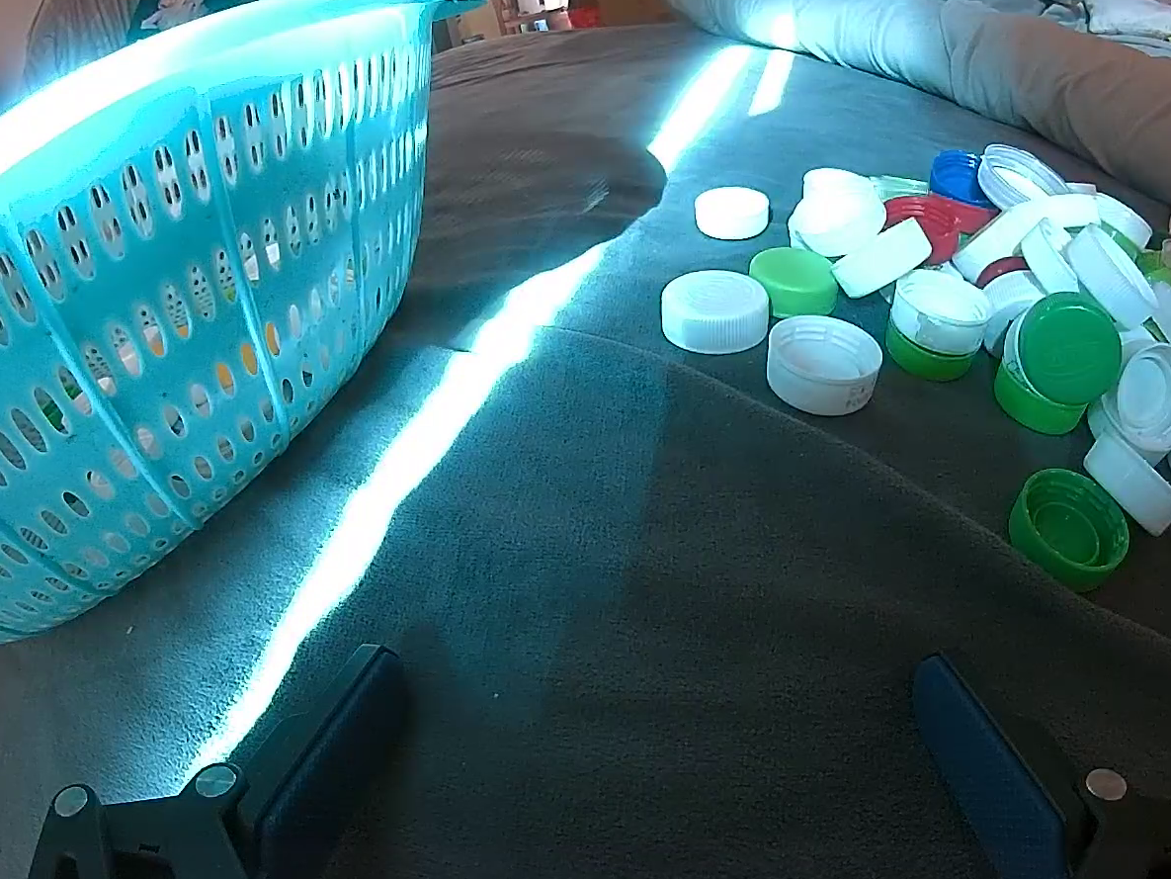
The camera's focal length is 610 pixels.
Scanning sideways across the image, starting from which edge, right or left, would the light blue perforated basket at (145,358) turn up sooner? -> left
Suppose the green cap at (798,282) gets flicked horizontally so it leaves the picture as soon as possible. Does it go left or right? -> right
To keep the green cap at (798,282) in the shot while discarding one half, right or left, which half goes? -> left
